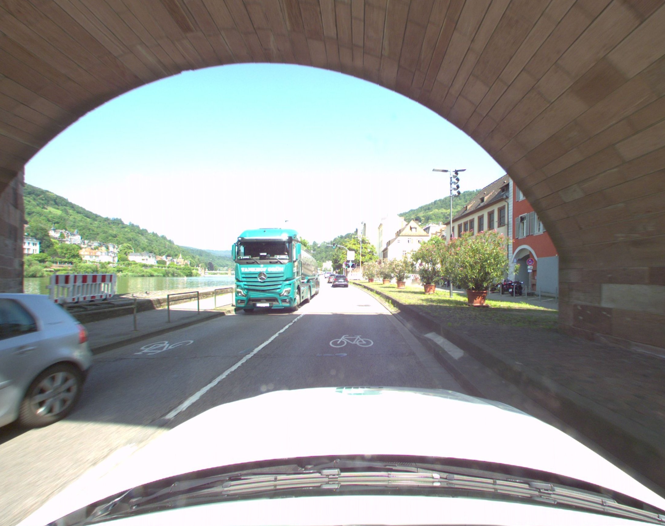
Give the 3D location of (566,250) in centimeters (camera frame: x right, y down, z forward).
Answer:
(431, -23, 513)

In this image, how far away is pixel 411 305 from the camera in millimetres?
10767

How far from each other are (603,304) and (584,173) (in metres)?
2.09

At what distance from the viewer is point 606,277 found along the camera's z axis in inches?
170

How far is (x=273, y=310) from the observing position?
45.3 ft

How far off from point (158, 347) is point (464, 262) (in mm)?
9841

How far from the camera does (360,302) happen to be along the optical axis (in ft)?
54.6

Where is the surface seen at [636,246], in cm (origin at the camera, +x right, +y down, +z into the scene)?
(422, -22, 379)

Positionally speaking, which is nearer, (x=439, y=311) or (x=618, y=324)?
(x=618, y=324)

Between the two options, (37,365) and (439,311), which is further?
(439,311)

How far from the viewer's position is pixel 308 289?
16.6 meters

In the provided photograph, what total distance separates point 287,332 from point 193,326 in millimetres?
3716

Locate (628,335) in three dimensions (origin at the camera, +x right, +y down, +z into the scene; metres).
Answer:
(4.28, 1.03, 3.91)

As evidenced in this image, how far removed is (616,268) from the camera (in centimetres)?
417

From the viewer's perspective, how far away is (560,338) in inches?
189

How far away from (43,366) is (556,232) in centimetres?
757

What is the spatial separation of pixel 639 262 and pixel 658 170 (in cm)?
136

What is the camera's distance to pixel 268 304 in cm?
1245

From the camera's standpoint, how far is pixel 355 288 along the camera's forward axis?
31810 millimetres

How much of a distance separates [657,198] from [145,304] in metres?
14.8

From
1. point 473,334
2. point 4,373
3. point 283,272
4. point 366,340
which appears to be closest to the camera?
point 4,373

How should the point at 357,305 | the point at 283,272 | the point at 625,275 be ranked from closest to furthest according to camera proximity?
the point at 625,275 → the point at 283,272 → the point at 357,305

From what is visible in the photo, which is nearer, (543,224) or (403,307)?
(543,224)
